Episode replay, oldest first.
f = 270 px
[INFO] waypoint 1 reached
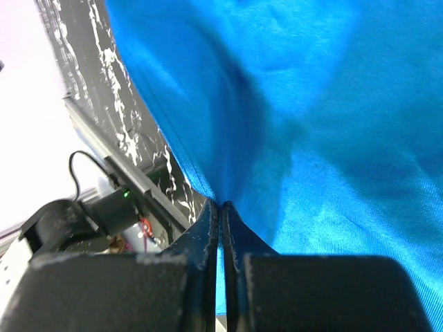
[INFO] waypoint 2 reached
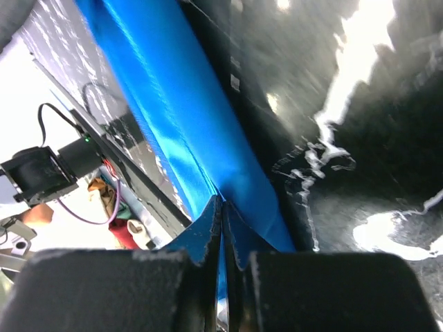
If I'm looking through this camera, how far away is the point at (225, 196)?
12.7 centimetres
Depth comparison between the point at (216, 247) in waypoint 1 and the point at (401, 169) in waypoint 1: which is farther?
the point at (401, 169) in waypoint 1
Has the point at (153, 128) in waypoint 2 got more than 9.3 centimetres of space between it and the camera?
yes
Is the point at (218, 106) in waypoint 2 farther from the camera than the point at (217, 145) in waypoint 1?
no
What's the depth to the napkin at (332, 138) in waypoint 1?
12.7 centimetres
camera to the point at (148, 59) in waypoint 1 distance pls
14.5 centimetres
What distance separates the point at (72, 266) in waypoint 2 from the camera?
3.3 centimetres
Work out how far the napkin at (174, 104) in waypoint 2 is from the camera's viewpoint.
11.5 centimetres
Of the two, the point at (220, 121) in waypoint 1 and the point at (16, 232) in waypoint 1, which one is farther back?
the point at (16, 232) in waypoint 1
